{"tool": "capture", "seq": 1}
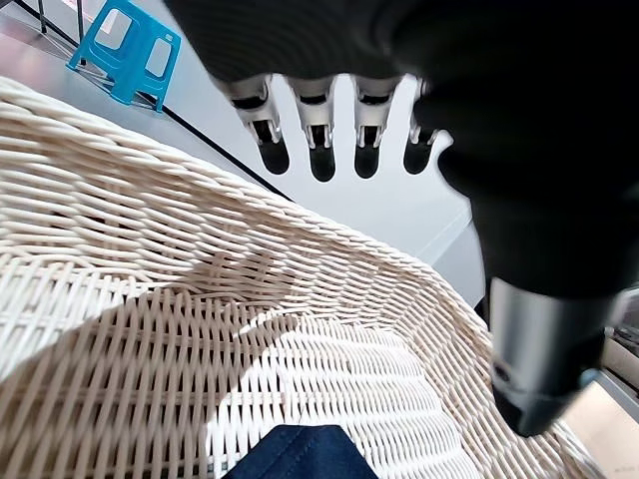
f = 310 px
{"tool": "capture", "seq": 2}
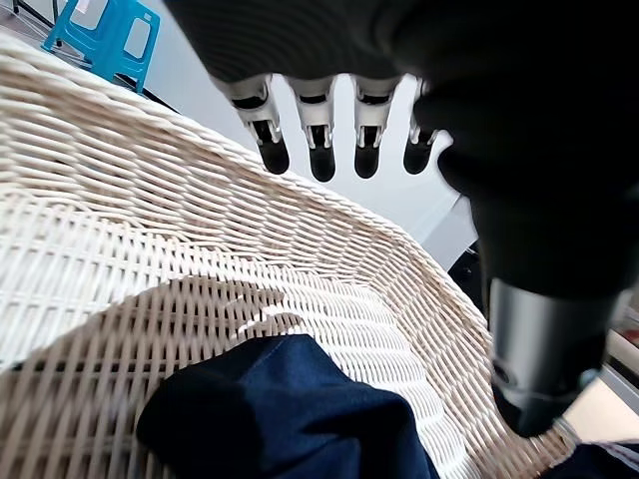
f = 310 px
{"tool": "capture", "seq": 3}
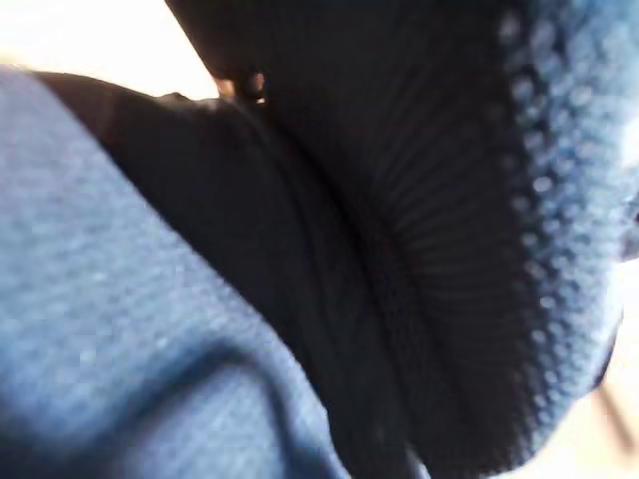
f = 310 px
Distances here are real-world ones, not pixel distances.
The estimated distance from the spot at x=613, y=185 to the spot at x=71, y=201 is 96 millimeters.
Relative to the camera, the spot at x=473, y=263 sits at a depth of 62 millimeters.
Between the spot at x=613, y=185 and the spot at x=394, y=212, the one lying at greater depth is the spot at x=394, y=212.
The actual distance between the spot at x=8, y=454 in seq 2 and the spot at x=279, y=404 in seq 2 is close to 77 millimeters.
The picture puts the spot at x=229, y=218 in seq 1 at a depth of 171 millimeters.
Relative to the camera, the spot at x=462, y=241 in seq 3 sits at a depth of 61 millimeters.
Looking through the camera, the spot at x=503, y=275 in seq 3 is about 60 millimeters away.
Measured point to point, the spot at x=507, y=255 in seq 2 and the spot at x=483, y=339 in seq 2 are 223 millimeters apart.
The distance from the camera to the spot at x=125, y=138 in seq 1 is 133 millimeters.
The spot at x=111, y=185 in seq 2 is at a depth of 167 millimeters.
